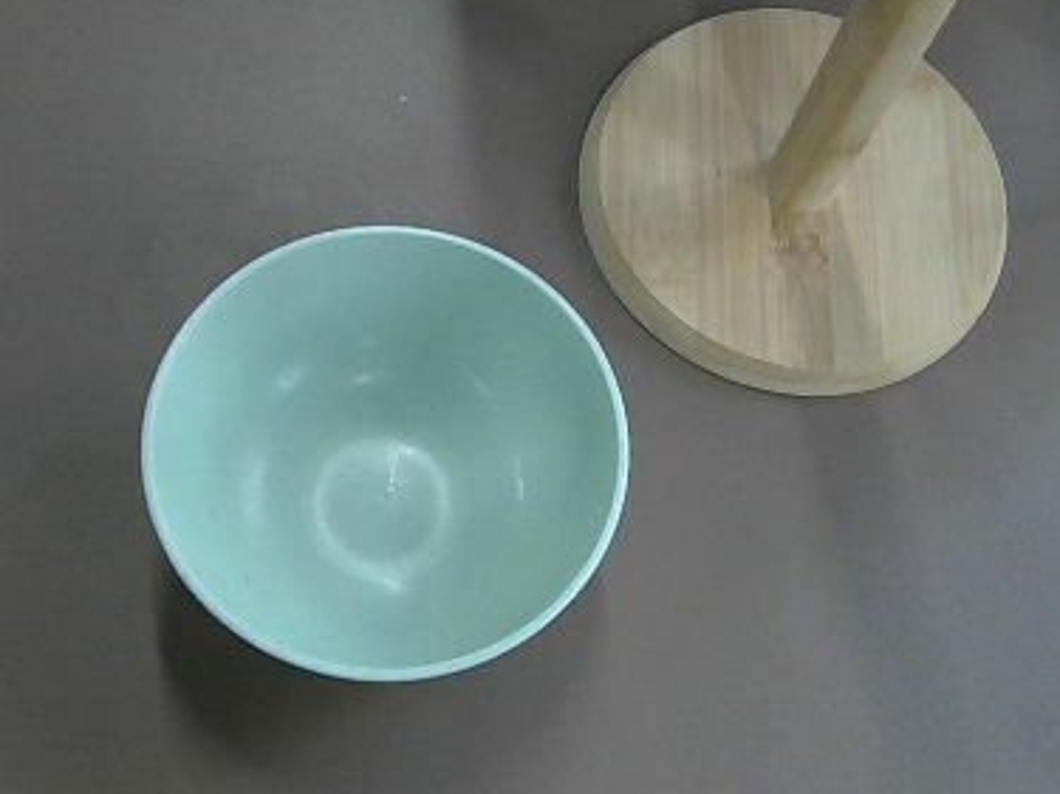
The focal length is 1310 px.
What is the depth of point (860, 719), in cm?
39.7
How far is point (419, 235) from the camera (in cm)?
38.2
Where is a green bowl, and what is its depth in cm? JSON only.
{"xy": [385, 447], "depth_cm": 40.5}
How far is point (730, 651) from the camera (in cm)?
40.2
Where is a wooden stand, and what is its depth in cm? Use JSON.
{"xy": [787, 185], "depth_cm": 43.5}
